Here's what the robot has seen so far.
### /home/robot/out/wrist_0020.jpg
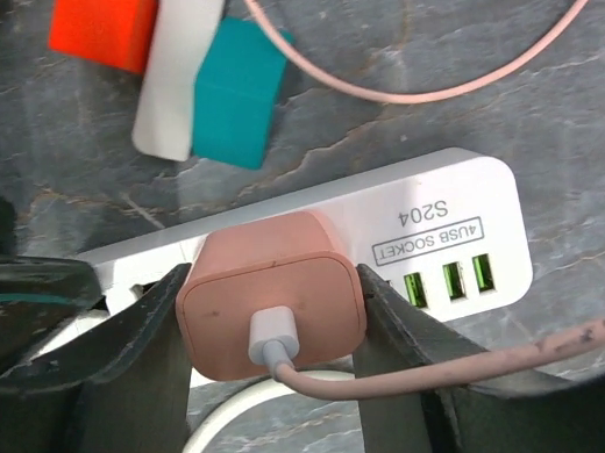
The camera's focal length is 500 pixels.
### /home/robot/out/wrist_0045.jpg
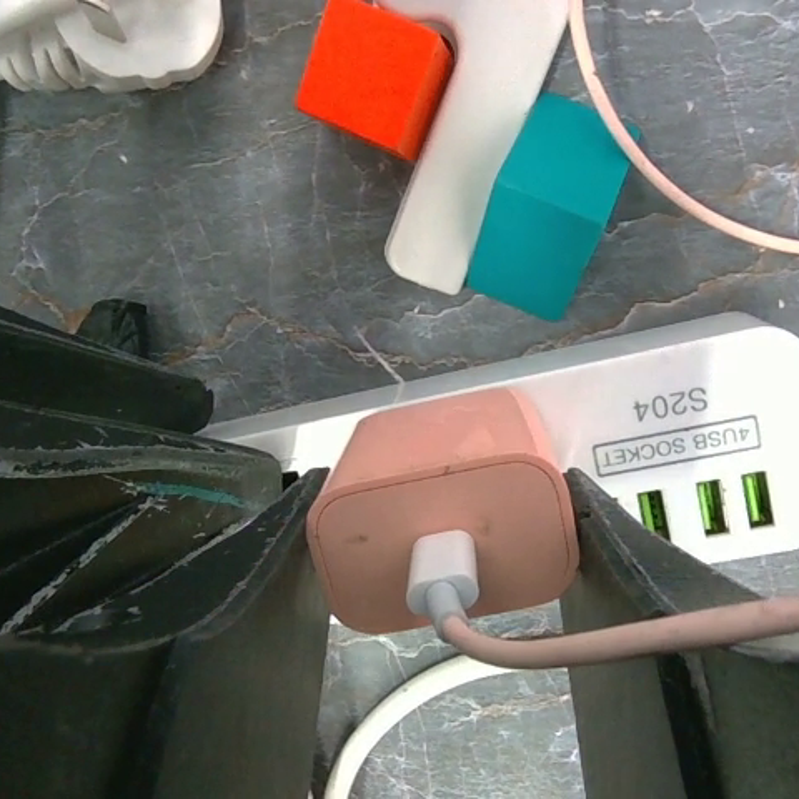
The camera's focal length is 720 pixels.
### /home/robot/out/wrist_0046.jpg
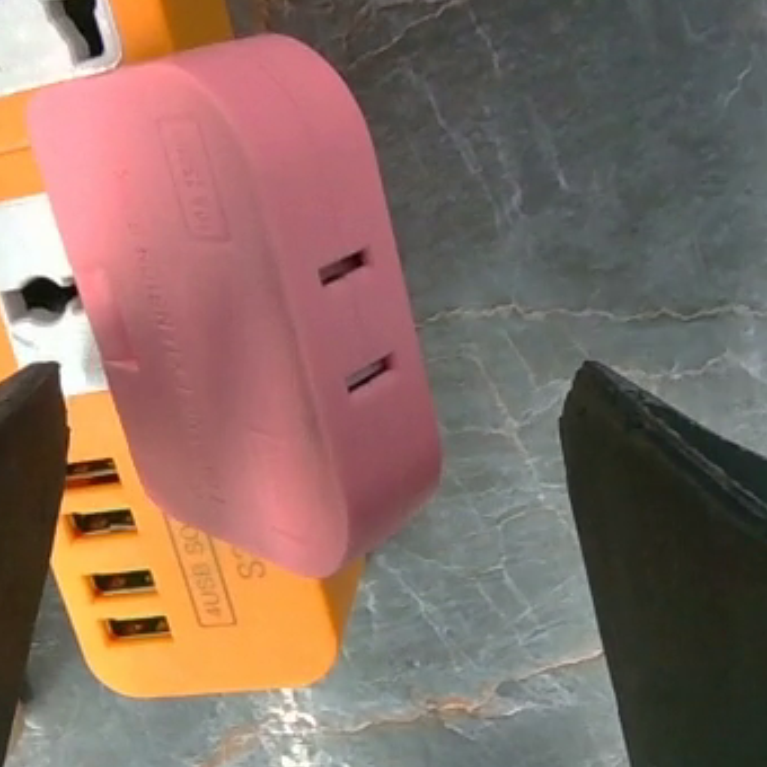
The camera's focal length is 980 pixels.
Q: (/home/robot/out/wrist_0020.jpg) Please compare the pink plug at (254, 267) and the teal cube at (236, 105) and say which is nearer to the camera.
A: the pink plug
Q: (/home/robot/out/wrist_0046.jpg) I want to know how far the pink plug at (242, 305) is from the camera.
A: 0.121 m
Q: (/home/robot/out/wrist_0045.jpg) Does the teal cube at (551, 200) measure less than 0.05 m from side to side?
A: yes
